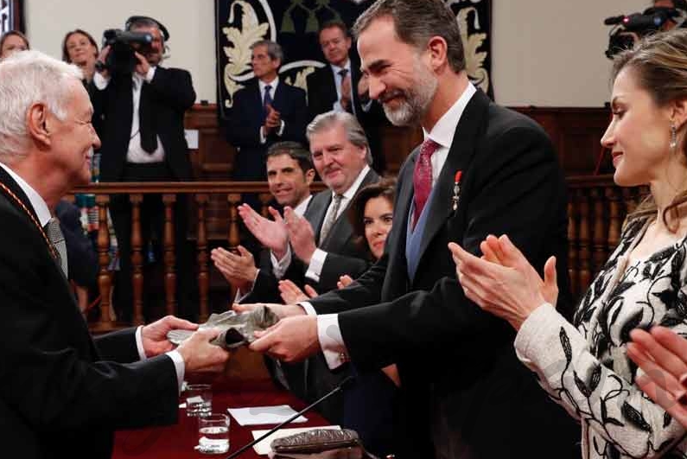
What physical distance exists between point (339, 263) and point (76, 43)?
3119 millimetres

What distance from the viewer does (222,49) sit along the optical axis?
7991 millimetres

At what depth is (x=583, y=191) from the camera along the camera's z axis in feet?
19.6

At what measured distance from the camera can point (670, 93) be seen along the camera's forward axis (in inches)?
68.3

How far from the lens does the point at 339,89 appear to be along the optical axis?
6.67 metres

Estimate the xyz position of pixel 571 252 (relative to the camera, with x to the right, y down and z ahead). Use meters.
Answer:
(1.43, 0.15, 6.25)

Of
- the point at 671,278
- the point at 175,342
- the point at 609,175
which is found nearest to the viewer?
the point at 671,278

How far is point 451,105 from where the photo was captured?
2.47 metres

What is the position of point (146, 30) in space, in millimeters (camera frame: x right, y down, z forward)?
(-1143, -1153, 5799)

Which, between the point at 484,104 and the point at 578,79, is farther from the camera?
the point at 578,79

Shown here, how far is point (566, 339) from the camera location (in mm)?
1650

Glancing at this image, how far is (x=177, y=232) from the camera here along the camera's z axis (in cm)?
596

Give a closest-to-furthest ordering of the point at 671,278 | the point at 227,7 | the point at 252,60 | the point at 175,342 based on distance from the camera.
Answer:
the point at 671,278, the point at 175,342, the point at 252,60, the point at 227,7

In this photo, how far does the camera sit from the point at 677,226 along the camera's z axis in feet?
5.63

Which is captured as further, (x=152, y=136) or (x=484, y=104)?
(x=152, y=136)

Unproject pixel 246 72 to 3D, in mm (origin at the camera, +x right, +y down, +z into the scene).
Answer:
(-776, -1260, 8004)

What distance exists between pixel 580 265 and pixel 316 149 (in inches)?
90.2

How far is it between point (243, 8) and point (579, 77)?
9.84 ft

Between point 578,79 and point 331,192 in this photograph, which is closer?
point 331,192

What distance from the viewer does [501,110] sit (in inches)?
95.9

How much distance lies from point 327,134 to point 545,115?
4505mm

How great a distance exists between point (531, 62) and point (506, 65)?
0.22m

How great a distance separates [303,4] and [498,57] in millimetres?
1769
